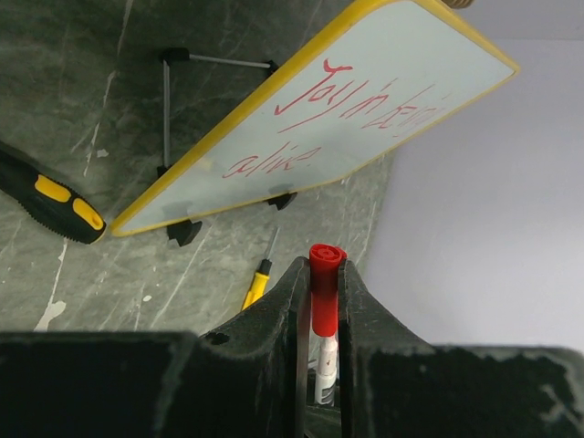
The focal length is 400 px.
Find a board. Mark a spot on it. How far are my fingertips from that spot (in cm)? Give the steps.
Where the fingertips would meet: pixel (326, 267), depth ≈ 14.9 cm
Board: pixel (396, 64), depth ≈ 23.4 cm
Ahead = object depth − fingertip depth = 23.4 − 14.9 = 8.5 cm
Right of the fingertips ≈ 3.8 cm
Down from the fingertips ≈ -11.1 cm
Straight-line distance = √(ahead² + right² + down²) = √(8.5² + 3.8² + (-11.1)²) = 14.5 cm
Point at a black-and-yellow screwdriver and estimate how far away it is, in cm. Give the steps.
Location: (57, 207)
Edge pixels: (17, 200), (37, 170)
Size in pixels = √((37 − 17)² + (200 − 170)²) = 36 px
True size ≈ 2.2 cm
Depth = focal length × true size ÷ size in pixels = 400 × 2.2 ÷ 36 = 24.4 cm
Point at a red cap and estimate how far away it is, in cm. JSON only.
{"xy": [326, 255], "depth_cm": 13.3}
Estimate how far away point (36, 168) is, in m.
0.27
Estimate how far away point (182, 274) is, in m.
0.40
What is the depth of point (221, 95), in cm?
39.3
